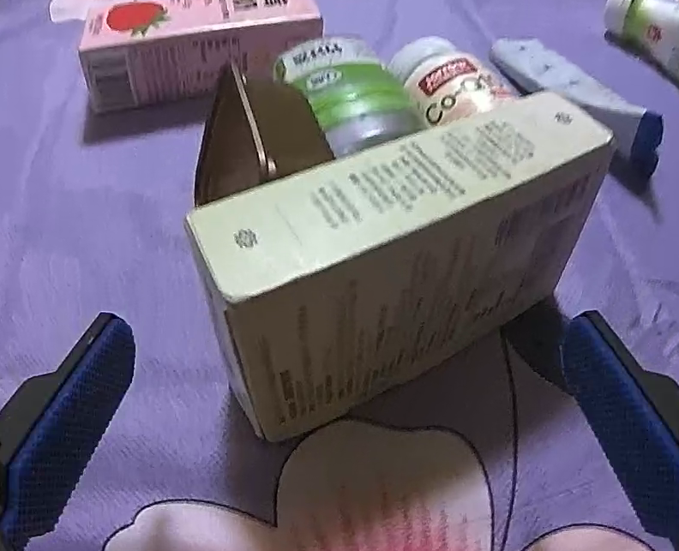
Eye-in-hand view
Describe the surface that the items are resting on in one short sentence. The items rest on a purple cloth with a large floral design.
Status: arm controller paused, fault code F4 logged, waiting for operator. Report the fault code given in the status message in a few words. Fault code F4
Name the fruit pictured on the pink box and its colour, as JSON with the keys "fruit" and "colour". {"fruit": "strawberry", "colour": "red"}
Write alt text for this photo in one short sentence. Two blue-padded gripper fingers approach a pale box, with bottles and other packages behind it.
Checking: how far is the purple flowered tablecloth near column 3, row 230 from my camera right now, in cm? 19.5cm
From the camera's point of view, how much farther is the white pill bottle near column 450, row 88 than the brown wallet-like case near column 251, row 135, in cm? 5.0cm
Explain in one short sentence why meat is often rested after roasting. Resting helps the meat hold on to its juices when it is carved.
